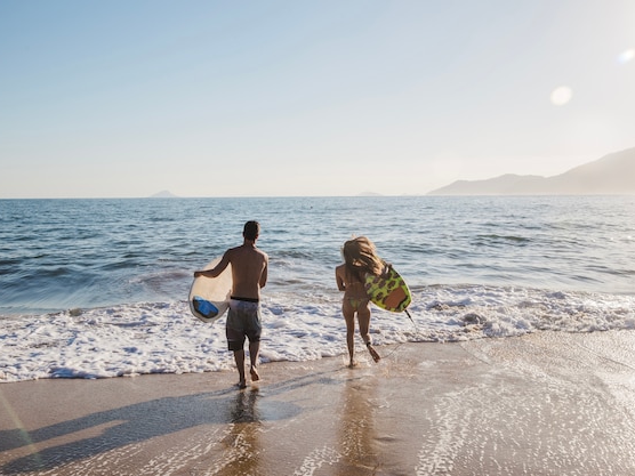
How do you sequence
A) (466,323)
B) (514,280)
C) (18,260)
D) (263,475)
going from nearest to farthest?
(263,475) < (466,323) < (514,280) < (18,260)

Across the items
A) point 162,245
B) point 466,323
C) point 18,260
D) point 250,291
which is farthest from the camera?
point 162,245

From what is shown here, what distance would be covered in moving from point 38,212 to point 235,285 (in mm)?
73021

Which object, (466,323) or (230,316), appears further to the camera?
(466,323)

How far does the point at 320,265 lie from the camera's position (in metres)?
17.6

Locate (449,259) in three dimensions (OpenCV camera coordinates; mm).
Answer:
(5328, 881, 18481)

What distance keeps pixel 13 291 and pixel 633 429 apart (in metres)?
14.5

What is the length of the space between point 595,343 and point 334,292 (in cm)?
649

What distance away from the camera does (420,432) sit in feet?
13.8

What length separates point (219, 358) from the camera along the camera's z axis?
6.65 meters

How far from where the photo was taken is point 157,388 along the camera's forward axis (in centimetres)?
551

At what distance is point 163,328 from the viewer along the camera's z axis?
8.60 meters

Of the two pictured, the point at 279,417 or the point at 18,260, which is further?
the point at 18,260

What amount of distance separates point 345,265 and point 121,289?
363 inches

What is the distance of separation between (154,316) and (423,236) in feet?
69.7

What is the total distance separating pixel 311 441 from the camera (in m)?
4.06

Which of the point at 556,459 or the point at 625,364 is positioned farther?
the point at 625,364

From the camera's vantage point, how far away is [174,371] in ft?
20.1

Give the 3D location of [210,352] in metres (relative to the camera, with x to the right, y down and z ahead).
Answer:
(-1.62, 1.74, 7.00)

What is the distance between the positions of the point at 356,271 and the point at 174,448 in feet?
10.1

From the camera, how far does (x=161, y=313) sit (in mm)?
9800

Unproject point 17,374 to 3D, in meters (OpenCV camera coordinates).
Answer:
(-3.90, 1.78, 6.03)

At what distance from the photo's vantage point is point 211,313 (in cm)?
607
